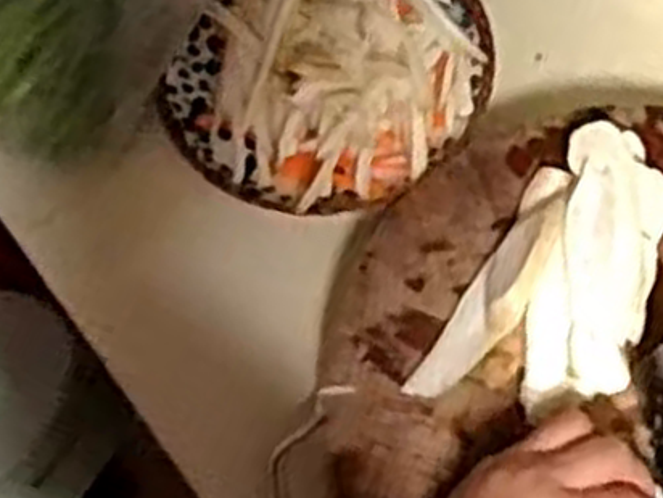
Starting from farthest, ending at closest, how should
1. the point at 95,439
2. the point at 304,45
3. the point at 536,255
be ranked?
the point at 95,439
the point at 304,45
the point at 536,255

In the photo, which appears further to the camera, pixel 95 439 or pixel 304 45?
pixel 95 439

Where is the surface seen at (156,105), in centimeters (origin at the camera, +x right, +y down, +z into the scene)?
(-10.0, -8.2, 67.9)

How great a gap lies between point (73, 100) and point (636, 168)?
0.31 meters

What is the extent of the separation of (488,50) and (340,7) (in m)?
0.09

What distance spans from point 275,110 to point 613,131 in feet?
0.61

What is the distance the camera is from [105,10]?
624mm

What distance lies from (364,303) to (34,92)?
0.22m

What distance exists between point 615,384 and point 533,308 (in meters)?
0.05

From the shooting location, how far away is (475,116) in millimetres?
661

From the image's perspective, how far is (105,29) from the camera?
24.77 inches

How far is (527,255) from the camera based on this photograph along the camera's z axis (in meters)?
0.59

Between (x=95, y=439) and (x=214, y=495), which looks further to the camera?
(x=95, y=439)

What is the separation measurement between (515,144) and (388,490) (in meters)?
0.20

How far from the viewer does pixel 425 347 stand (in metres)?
0.60

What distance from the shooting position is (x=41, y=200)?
2.251ft

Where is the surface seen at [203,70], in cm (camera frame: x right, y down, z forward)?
(-7.6, -10.7, 70.7)

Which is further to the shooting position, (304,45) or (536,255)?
(304,45)

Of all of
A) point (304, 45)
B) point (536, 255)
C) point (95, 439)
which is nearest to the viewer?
point (536, 255)

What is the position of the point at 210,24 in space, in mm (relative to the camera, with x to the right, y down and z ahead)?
(-72, -134, 707)

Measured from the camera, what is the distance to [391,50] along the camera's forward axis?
64.4 centimetres

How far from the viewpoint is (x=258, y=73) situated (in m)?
0.66

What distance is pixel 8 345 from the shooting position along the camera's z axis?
4.258 feet
